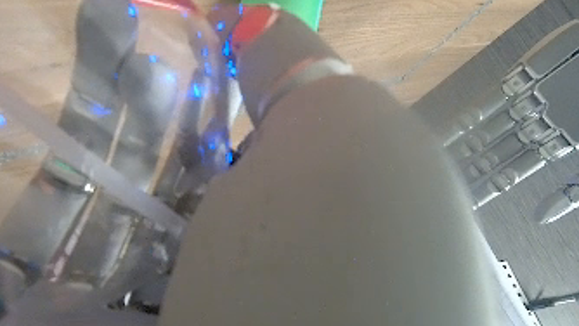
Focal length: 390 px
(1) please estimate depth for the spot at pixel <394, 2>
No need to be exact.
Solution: It's 53 centimetres away.
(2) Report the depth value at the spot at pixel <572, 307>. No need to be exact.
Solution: Its depth is about 190 centimetres.
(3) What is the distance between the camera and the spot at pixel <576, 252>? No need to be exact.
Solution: Depth: 186 centimetres.
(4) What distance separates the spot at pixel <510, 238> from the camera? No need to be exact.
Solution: Approximately 199 centimetres.
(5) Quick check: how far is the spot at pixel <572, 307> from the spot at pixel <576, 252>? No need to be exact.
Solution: Estimated: 24 centimetres.
